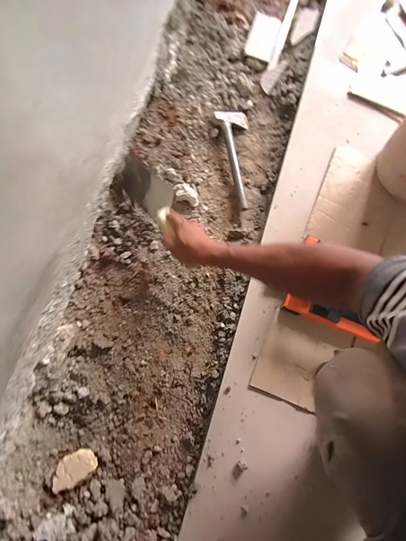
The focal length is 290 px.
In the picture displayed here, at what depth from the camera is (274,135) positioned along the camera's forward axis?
2.394 feet

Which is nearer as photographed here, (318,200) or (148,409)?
(148,409)

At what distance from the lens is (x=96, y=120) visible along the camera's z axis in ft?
1.571

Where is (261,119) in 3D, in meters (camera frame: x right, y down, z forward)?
(0.151, -0.391, 0.743)

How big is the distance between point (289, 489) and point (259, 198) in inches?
23.73

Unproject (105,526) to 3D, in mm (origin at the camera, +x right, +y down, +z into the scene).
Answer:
(-170, 446, 499)

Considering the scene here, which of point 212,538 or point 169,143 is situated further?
point 169,143

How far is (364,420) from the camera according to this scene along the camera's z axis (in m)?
0.232

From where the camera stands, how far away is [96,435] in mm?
564

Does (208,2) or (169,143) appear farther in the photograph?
(208,2)

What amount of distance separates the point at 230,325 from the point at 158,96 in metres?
0.579

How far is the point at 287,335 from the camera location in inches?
23.59

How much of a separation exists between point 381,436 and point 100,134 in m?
0.561

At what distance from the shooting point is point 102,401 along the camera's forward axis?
57.0 centimetres

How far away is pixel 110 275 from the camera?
62.7 cm

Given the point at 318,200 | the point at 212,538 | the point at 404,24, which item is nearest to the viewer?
the point at 212,538

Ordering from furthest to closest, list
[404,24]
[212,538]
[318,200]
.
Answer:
[404,24] → [318,200] → [212,538]

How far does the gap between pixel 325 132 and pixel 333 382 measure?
63.4 centimetres

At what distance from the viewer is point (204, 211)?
0.669 metres

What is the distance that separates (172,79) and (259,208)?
40.2cm

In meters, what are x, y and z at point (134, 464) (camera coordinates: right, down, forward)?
(-0.130, 0.369, 0.545)

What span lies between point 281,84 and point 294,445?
0.840 metres

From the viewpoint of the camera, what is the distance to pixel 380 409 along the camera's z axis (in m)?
0.231
